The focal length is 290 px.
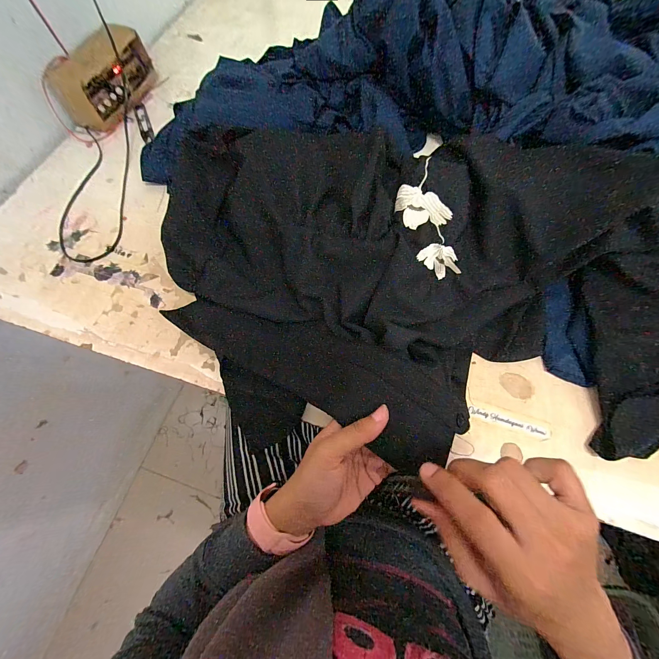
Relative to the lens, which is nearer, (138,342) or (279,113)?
(138,342)

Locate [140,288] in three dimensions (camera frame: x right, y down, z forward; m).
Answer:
(-0.273, -0.060, 0.414)

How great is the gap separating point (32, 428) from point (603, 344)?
3.410 feet

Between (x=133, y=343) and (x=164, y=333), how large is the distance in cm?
4.1

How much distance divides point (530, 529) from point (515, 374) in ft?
0.773

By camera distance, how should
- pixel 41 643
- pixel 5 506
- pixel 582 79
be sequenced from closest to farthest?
pixel 582 79
pixel 5 506
pixel 41 643

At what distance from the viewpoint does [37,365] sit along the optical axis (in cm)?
61.0

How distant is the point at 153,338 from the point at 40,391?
0.476m

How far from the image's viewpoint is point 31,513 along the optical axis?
0.701m

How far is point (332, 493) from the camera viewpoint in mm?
231

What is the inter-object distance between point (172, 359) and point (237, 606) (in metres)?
0.268

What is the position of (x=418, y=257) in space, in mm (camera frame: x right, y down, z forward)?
(102, -81, 325)

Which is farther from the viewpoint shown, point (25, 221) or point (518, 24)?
point (25, 221)

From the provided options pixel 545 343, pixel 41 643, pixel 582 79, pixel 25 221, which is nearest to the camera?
pixel 545 343

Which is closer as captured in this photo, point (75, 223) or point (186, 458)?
point (75, 223)

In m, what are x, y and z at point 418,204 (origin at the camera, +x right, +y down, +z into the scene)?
(0.112, -0.157, 0.359)

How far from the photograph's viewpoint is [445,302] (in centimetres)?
33.9

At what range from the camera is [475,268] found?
359mm

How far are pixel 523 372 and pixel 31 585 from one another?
126.0 cm

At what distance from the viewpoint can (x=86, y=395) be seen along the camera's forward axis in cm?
75.6

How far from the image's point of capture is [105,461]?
0.870m

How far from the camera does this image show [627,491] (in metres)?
0.309

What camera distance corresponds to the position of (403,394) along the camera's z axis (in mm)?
313
